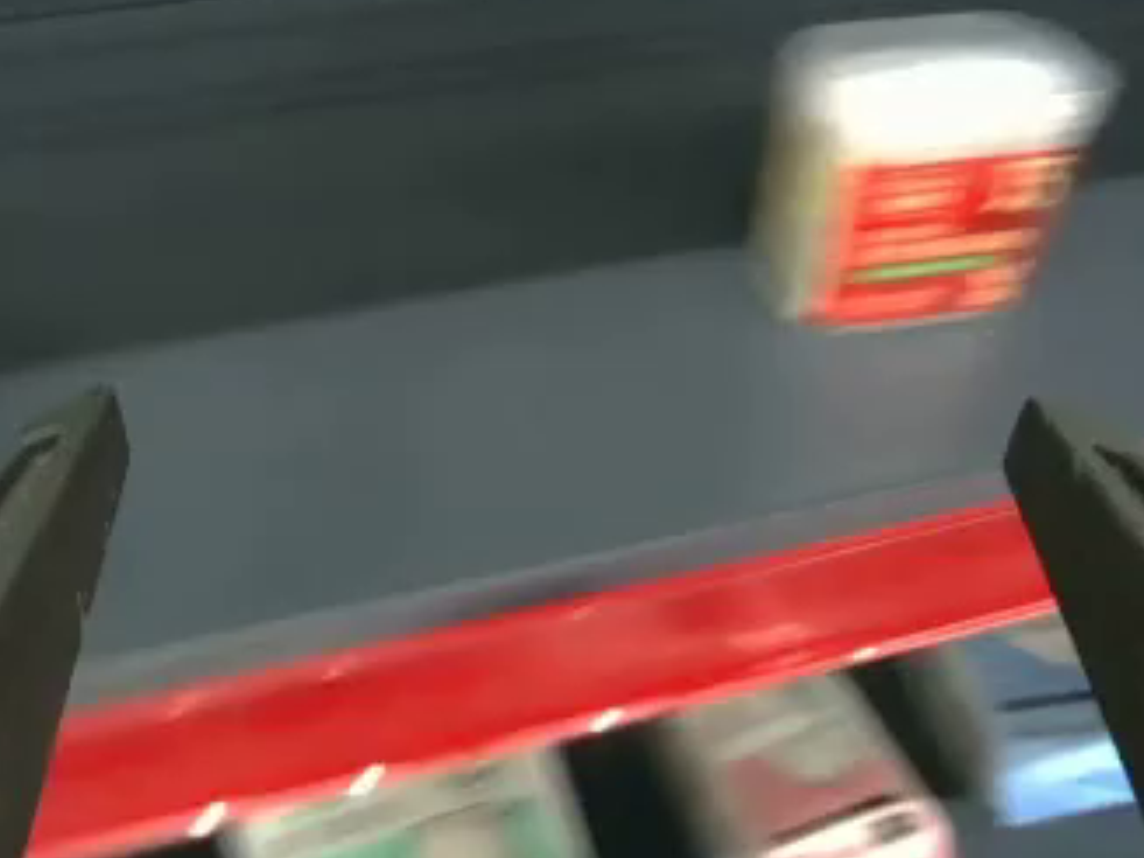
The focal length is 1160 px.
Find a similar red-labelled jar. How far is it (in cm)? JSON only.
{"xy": [935, 117], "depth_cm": 35.1}
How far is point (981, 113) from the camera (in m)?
0.351
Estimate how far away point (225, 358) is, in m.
0.409
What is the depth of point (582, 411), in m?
0.376
